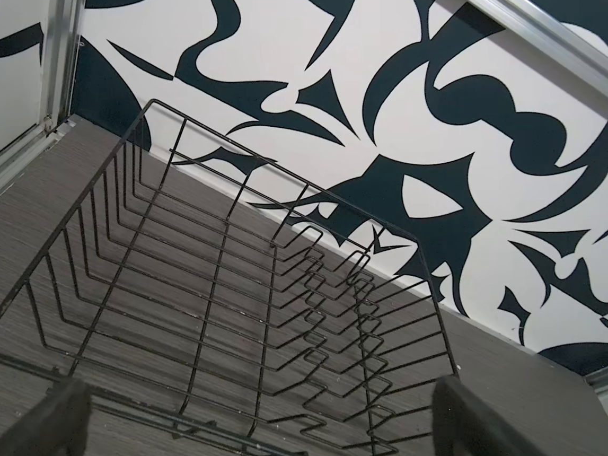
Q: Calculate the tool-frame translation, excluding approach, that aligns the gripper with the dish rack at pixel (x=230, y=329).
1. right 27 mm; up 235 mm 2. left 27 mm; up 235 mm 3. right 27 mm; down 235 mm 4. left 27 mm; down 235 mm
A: 4.
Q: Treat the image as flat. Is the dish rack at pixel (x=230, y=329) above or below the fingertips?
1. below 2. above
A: 2.
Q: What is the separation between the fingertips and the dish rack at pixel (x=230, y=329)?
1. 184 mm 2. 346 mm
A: 2.
